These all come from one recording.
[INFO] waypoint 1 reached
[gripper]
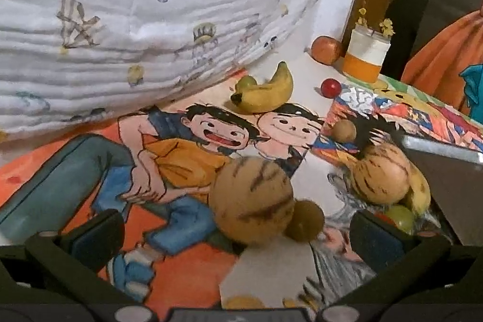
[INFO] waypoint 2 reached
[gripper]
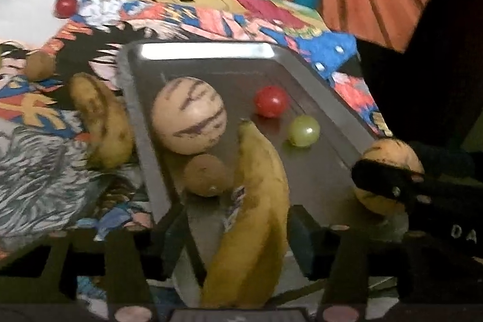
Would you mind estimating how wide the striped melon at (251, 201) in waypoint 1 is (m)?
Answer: Approx. 0.048 meters.
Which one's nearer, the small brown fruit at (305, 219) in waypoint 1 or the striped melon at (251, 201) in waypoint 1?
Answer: The striped melon.
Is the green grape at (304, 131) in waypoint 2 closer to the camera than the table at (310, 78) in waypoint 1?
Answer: Yes.
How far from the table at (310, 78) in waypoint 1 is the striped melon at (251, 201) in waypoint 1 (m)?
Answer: Approx. 0.447 meters.
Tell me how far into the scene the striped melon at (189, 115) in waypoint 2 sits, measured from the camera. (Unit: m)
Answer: Approx. 0.227 meters.
